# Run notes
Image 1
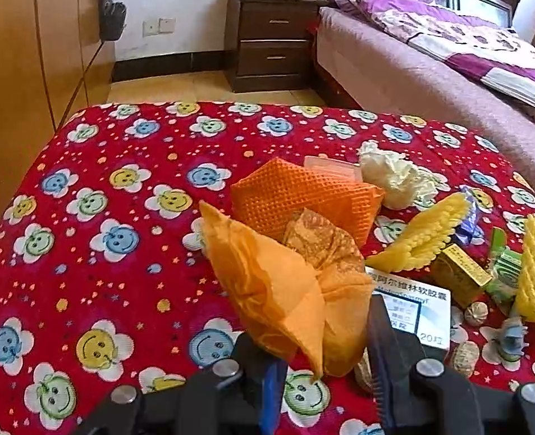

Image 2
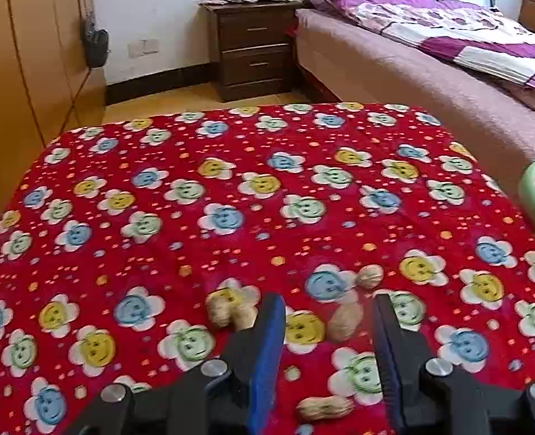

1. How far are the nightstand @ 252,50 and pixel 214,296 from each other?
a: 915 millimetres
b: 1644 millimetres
b: 1644 millimetres
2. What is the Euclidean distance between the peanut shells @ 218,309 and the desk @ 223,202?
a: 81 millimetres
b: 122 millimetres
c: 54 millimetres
b: 122 millimetres
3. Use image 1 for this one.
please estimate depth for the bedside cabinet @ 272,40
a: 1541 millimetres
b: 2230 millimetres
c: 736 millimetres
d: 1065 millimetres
a: 1541 millimetres
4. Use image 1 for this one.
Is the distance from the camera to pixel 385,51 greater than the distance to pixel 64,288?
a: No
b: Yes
b: Yes
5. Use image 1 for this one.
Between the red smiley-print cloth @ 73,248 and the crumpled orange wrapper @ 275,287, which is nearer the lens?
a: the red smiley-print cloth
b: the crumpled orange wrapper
b: the crumpled orange wrapper
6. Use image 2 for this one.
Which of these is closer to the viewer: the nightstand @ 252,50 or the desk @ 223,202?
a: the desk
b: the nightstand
a: the desk
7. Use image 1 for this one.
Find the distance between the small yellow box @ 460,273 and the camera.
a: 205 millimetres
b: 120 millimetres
a: 205 millimetres
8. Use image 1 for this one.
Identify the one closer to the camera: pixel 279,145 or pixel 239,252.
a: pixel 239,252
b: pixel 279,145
a: pixel 239,252
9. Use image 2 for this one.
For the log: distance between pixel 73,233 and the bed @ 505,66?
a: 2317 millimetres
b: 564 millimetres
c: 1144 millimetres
c: 1144 millimetres
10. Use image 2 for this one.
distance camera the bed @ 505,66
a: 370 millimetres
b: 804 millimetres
b: 804 millimetres
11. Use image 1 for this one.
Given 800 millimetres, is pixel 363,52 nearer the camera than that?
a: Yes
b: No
b: No
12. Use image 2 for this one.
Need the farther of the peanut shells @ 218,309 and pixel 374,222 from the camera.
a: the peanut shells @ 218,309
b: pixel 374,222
b: pixel 374,222
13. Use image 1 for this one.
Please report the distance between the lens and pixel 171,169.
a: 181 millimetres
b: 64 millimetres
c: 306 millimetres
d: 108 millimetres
c: 306 millimetres
